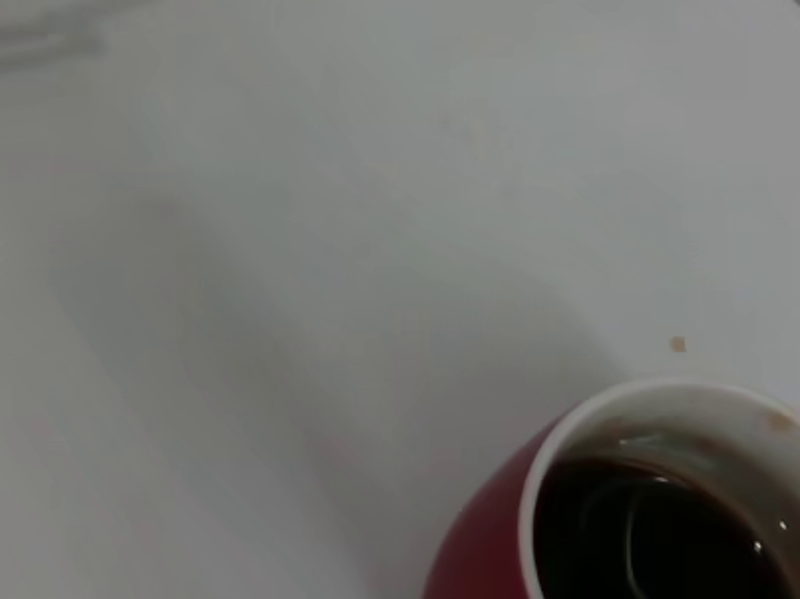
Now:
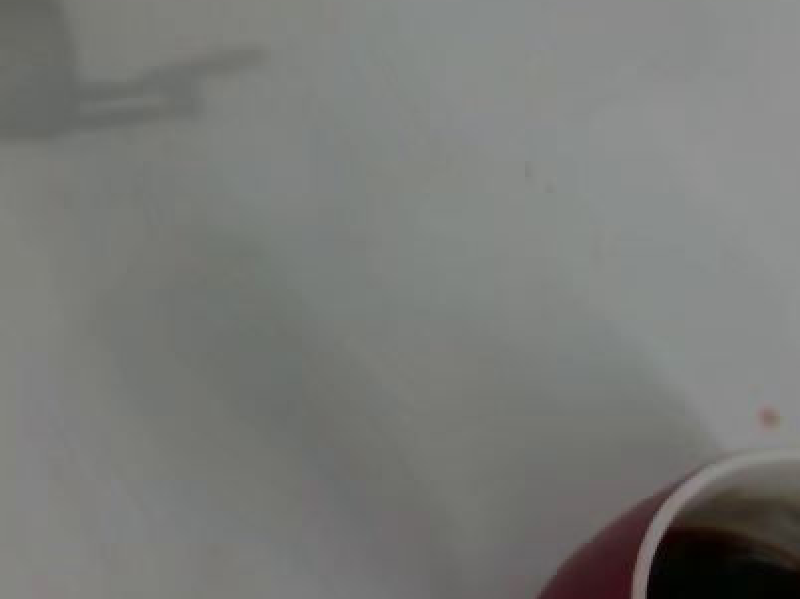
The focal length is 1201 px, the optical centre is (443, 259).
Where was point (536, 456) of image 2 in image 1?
[445, 388]
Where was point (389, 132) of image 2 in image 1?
[296, 75]
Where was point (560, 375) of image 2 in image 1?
[468, 309]
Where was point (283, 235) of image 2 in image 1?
[191, 182]
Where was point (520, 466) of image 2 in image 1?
[429, 398]
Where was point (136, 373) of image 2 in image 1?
[45, 322]
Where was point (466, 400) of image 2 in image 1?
[376, 337]
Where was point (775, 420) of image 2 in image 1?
[681, 347]
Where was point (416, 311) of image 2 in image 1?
[326, 252]
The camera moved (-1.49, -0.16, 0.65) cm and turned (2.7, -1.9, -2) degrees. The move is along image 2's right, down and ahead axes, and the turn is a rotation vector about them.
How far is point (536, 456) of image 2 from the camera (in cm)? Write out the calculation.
Match in image 1: (445, 388)
Lens distortion: small
Corrected for the turn = (445, 388) rotated by (-2.7, 1.9, 2) degrees = (479, 446)
Parallax in x = 479 - 536 = -57 px
Pixels from centre = 479 - 443 = 36 px
Depth = (focal length * move right - pixels from centre * move ahead) / parallax = (1201 * (-1.49) - 36 * 0.65) / (-57) = (-1789.49 - 23.4) / (-57) = -1812.89 / (-57) = 31.8 cm
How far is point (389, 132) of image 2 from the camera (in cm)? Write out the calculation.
Match in image 1: (296, 75)
Lens distortion: small
Corrected for the turn = (296, 75) rotated by (-2.7, 1.9, 2) degrees = (343, 129)
Parallax in x = 343 - 389 = -46 px
Pixels from centre = 343 - 443 = -100 px
Depth = (focal length * move right - pixels from centre * move ahead) / parallax = (1201 * (-1.49) - (-100) * 0.65) / (-46) = (-1789.49 - (-65)) / (-46) = -1724.49 / (-46) = 37.5 cm
